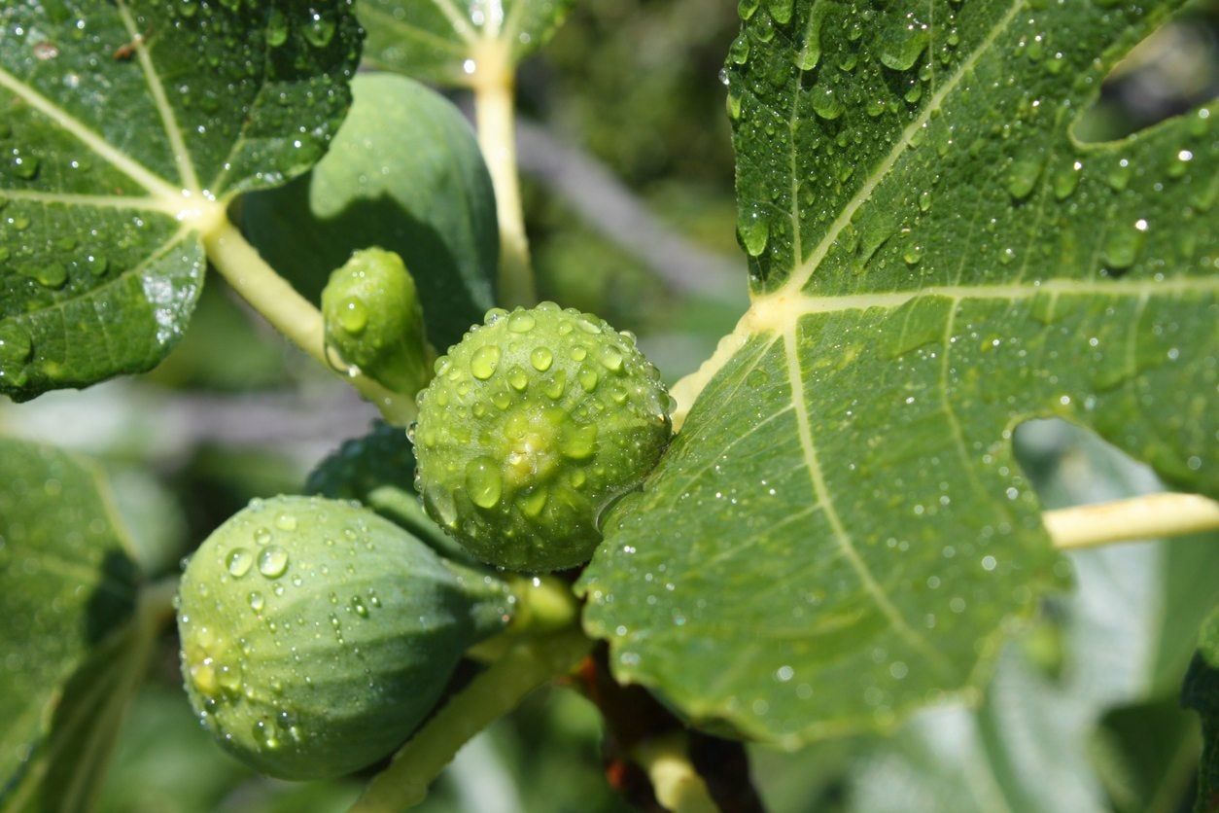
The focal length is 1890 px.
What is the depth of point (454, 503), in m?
0.23
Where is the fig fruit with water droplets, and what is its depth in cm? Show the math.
Location: (325, 634)
Edge pixels: (183, 660), (512, 600)
Apparent span = sqrt((512 - 183)^2 + (660 - 600)^2) = 334 px
True span ≈ 4.2 cm
Distance = focal length * true span / apparent span = 1890 * 4.2 / 334 = 23.8 cm
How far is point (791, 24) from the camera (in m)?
0.23
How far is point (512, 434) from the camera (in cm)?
22.0
